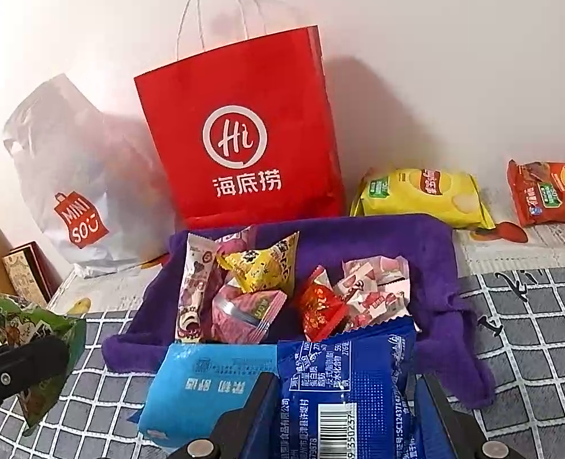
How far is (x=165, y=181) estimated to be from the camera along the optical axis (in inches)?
20.81

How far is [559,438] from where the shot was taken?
165 mm

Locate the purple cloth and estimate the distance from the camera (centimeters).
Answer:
(432, 253), 35.1 centimeters

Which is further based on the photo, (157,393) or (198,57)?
(198,57)

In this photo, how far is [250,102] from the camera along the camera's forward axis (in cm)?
39.7

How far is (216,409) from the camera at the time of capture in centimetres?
21.9

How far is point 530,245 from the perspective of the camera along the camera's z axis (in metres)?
0.364

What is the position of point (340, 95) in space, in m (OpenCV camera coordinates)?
(0.078, -0.202, 0.492)

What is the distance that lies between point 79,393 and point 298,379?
357 mm

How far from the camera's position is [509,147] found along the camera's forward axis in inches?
18.37

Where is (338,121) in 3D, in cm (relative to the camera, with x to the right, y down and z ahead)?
(7.9, -16.6, 51.3)

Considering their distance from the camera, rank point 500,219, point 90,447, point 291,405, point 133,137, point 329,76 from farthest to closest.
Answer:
1. point 133,137
2. point 329,76
3. point 500,219
4. point 90,447
5. point 291,405

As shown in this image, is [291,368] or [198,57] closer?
[291,368]

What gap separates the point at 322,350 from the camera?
0.363ft

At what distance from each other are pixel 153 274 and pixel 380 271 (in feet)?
1.083

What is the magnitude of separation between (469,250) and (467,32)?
32.4 centimetres

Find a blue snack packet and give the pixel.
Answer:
(347, 400)

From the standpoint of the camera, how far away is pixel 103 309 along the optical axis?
0.455m

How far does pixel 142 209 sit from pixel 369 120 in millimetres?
358
